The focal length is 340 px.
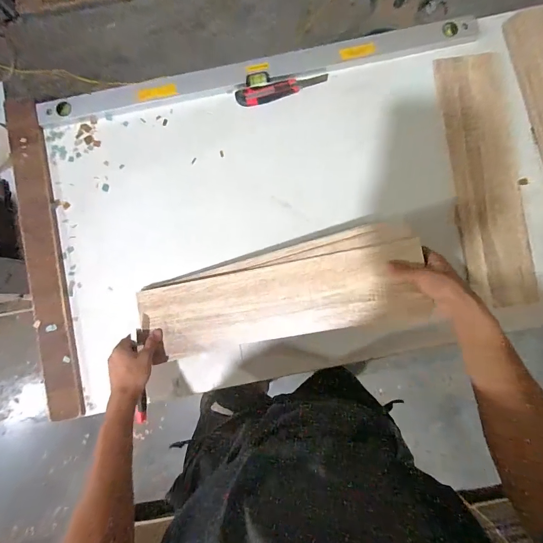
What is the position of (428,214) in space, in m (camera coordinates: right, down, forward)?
(0.336, -0.122, 0.718)

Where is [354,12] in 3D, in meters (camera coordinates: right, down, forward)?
(0.401, -1.245, 1.619)

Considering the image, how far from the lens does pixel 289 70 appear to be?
0.751 m

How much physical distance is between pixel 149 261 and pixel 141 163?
0.223 meters

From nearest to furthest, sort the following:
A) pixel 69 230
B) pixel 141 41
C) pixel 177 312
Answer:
1. pixel 177 312
2. pixel 69 230
3. pixel 141 41

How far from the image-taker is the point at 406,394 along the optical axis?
4.958ft

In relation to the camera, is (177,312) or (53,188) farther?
(53,188)

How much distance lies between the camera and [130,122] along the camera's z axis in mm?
771

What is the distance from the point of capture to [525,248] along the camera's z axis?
711 millimetres

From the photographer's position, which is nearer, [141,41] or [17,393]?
[17,393]

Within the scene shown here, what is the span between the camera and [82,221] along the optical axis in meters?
0.762

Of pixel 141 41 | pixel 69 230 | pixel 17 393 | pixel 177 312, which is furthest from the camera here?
pixel 141 41

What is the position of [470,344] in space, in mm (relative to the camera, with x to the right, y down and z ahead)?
(288, 106, 486)

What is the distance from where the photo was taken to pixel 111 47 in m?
1.889

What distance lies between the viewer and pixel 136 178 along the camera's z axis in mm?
764

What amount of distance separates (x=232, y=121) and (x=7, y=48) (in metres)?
1.804

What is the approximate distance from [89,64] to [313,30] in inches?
49.10

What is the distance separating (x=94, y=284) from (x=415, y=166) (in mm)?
741

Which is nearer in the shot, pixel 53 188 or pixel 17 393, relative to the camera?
pixel 53 188

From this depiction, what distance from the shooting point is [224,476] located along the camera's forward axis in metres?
0.453

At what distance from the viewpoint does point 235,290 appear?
25.36 inches

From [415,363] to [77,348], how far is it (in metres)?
1.350

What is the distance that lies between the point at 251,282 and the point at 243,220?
0.187 metres
